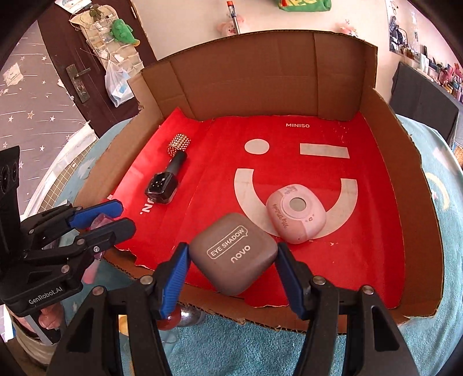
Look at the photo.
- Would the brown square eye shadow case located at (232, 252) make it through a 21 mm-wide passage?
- No.
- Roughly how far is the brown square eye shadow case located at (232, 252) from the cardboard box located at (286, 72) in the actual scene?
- Around 9.0 in.
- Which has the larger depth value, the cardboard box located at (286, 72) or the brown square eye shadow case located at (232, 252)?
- The cardboard box, I'd say.
